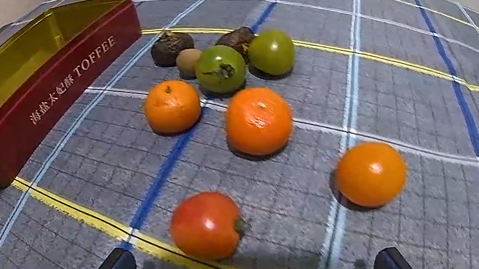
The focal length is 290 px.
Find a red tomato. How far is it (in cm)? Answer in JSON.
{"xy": [208, 226], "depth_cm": 12.1}
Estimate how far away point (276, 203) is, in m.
0.156
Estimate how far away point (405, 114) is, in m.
0.196
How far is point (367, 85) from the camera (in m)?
0.217
